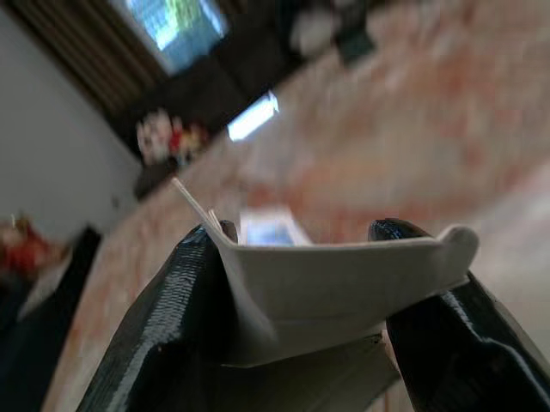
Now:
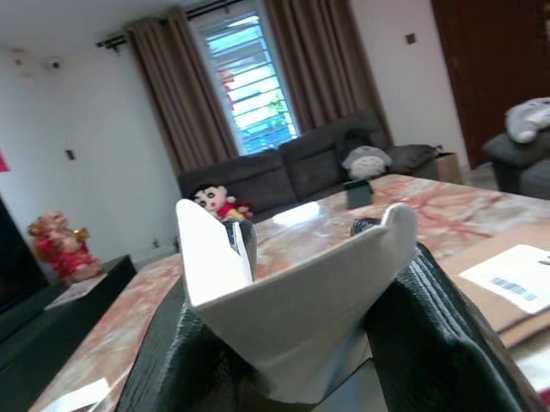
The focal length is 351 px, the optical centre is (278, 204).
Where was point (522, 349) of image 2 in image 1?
out of view
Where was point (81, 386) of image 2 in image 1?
out of view
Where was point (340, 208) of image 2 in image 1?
[332, 74]
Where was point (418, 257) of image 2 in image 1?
on the gripper
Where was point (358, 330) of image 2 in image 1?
on the gripper
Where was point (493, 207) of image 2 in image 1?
out of view
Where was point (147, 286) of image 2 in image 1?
[117, 263]
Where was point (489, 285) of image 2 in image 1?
out of view
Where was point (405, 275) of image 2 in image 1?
on the gripper
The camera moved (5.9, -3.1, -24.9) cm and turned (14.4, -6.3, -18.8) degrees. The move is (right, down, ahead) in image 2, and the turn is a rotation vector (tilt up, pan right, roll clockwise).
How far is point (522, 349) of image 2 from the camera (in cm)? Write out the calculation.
In image 1: out of view, so can't triangulate
Depth ≈ 30.8 cm
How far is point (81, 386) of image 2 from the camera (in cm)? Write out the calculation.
In image 1: out of view, so can't triangulate
Depth ≈ 51.1 cm
